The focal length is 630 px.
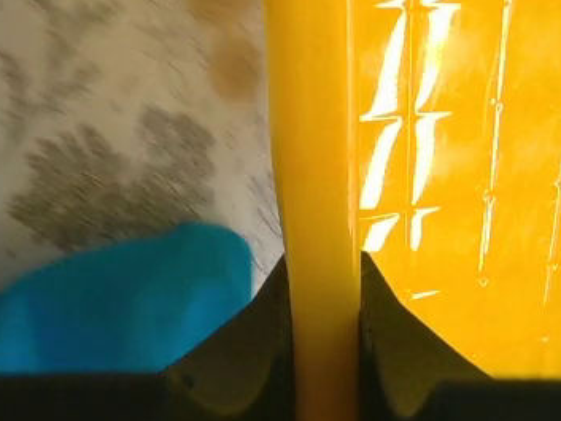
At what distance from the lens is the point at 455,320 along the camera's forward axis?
195 mm

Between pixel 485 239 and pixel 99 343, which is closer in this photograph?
pixel 485 239

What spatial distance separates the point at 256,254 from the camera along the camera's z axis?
0.331 metres

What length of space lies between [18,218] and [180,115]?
7.8 centimetres

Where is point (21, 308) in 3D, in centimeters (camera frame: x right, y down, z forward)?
(-8.9, 3.4, 22.3)

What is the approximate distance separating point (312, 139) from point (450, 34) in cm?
8.4

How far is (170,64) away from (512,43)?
0.152 metres

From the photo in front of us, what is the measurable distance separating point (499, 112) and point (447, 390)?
153mm

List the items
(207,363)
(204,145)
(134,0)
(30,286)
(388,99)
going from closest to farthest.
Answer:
(207,363) → (388,99) → (30,286) → (134,0) → (204,145)

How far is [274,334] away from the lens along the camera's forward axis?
0.093m

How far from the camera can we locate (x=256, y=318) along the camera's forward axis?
101mm

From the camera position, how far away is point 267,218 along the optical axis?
0.327 m

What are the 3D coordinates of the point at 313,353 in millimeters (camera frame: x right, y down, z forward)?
(6, 23, 102)

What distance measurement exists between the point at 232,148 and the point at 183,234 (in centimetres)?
6.1

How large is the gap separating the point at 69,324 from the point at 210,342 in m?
0.150

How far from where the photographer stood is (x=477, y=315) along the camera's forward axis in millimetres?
197

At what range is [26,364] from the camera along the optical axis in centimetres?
22.6

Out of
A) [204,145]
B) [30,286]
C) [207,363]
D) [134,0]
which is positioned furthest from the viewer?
[204,145]

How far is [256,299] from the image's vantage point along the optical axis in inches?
4.34

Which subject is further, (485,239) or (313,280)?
(485,239)

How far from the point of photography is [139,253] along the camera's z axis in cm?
24.2

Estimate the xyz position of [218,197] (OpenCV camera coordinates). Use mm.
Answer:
(-29, -6, 305)

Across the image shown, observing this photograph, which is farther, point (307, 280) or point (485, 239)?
point (485, 239)
